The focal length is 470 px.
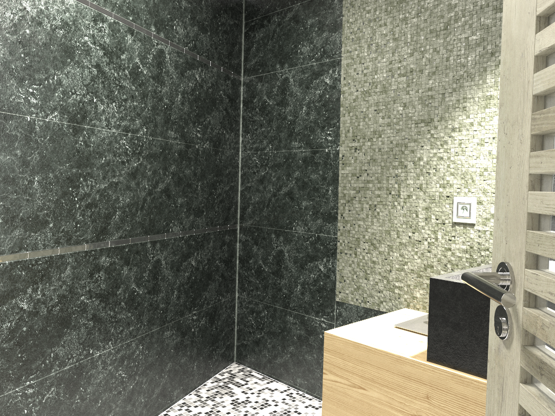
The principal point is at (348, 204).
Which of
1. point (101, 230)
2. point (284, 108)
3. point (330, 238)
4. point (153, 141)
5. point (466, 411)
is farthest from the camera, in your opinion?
point (284, 108)

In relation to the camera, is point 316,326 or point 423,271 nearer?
point 423,271

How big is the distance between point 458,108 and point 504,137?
1567 millimetres

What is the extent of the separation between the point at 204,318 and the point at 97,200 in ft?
4.16

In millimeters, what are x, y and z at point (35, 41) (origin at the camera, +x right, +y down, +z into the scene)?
(-1270, -662, 1923)

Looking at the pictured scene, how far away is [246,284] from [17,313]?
70.5 inches

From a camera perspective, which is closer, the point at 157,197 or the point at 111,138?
the point at 111,138

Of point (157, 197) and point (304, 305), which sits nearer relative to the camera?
point (157, 197)

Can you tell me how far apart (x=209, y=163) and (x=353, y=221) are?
1.10 m

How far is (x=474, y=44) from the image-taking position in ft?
7.69

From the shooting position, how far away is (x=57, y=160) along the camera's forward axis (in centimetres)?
205

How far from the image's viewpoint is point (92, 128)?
223cm

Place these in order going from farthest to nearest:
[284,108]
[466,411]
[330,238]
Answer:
[284,108] → [330,238] → [466,411]

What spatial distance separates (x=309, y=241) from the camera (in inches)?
123

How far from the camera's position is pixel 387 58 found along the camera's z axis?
2.70m

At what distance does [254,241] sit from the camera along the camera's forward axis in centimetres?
352

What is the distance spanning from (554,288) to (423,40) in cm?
209

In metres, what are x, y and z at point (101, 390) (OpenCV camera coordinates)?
(-1.23, 0.92, 2.35)

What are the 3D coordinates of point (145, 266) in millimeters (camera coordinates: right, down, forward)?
(-1127, 343, 2629)

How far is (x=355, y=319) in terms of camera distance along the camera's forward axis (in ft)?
9.41

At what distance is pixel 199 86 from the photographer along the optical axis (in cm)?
306

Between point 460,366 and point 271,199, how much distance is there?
2.02 meters

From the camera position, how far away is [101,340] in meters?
2.33
